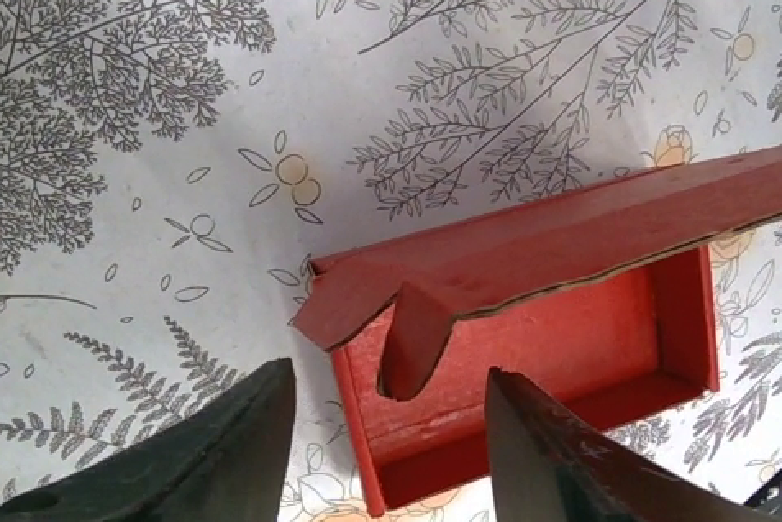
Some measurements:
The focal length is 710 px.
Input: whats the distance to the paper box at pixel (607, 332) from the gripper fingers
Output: The fingertips are 13.4 cm from the paper box at pixel (607, 332).
